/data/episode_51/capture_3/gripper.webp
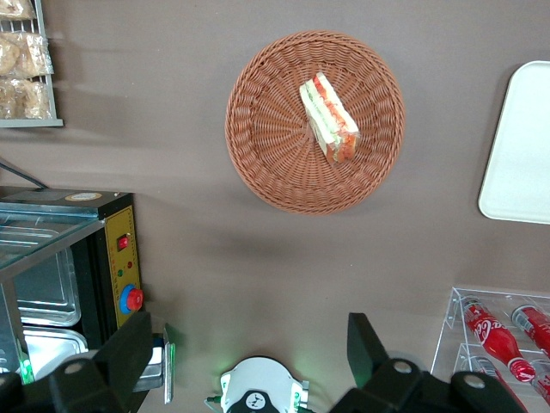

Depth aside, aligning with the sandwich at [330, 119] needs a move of 0.092 metres to the right and 0.131 metres up.
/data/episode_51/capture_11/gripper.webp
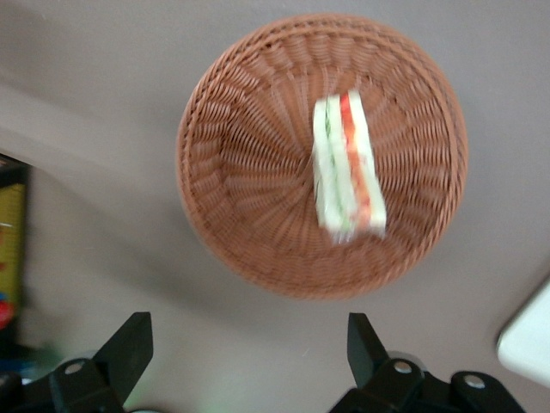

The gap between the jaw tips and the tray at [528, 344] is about 0.450 metres.
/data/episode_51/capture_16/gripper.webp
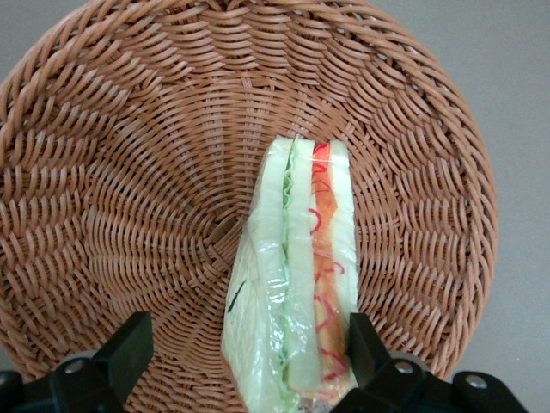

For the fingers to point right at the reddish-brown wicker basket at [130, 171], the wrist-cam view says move up.
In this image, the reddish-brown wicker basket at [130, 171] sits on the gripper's left.
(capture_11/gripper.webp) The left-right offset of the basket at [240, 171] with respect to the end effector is 0.029 metres to the left.
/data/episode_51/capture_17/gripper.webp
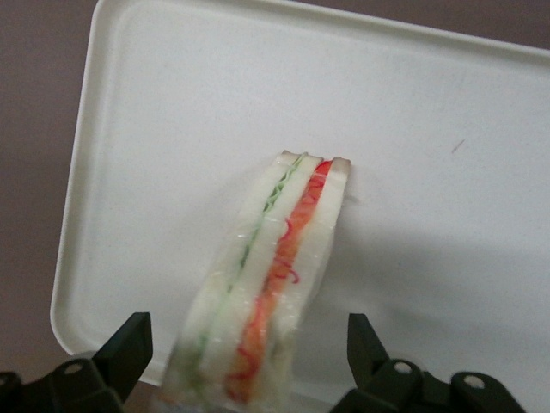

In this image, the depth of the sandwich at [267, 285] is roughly 0.136 metres.
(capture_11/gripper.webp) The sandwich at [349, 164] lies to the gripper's right.
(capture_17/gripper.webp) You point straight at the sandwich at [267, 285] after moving 0.008 metres to the right and 0.026 metres up.
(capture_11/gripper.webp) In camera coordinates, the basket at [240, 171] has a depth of 0.395 metres.
